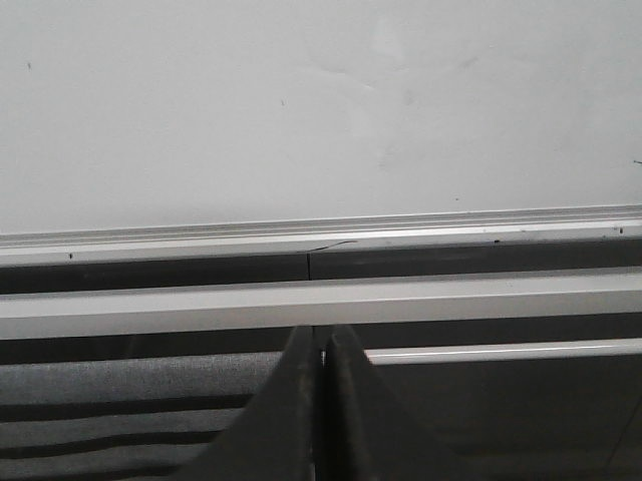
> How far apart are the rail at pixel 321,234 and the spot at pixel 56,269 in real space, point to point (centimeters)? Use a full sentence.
Measured in 3D, the distance from the rail at pixel 321,234 to the spot at pixel 56,269 is 14.3 cm.
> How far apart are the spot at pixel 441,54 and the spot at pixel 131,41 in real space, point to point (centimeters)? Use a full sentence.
Measured in 3D, the distance from the spot at pixel 441,54 to the spot at pixel 131,41 is 13.1 cm.
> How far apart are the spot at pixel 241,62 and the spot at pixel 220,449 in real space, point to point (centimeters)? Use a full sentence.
Measured in 3D, the distance from the spot at pixel 241,62 to the spot at pixel 220,449 is 17.8 cm.
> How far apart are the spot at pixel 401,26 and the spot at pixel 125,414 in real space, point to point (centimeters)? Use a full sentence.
Measured in 3D, the distance from the spot at pixel 401,26 to the spot at pixel 125,414 is 27.7 cm.
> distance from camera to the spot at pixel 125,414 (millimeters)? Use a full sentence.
Measured from the camera, the spot at pixel 125,414 is 313 mm away.
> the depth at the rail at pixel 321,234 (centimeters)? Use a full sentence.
The rail at pixel 321,234 is at a depth of 24.0 cm.
